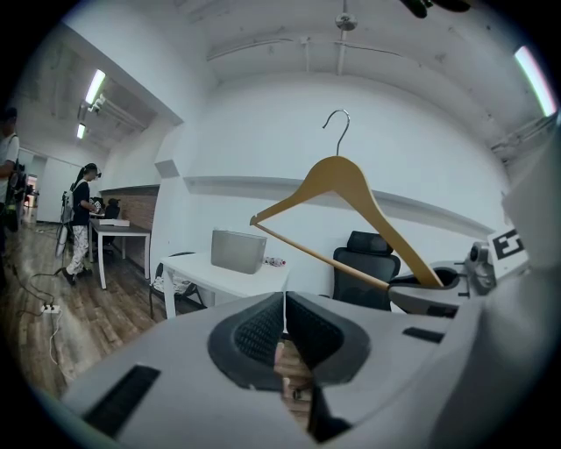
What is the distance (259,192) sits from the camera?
1191mm

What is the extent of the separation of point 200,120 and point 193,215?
1.208 meters

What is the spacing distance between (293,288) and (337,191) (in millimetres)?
1113

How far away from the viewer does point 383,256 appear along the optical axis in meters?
0.841

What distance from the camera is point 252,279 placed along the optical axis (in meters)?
0.725

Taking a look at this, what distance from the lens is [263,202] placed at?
118.0 centimetres

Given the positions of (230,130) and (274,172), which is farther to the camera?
(230,130)

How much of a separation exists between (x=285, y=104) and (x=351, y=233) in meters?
1.368

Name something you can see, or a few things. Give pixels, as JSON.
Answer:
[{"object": "hanger", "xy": [351, 189]}]

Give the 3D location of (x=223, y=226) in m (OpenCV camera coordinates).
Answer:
(-0.576, 0.026, 1.250)

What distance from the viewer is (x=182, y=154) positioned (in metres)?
1.159

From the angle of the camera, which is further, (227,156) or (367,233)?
(227,156)

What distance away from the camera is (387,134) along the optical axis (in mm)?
860

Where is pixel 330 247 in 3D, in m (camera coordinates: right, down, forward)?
(0.412, 0.197, 1.049)

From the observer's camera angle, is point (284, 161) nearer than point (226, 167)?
Yes

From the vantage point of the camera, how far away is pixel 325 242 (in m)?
1.060

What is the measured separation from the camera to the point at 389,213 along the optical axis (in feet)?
3.139

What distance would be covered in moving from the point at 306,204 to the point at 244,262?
679mm
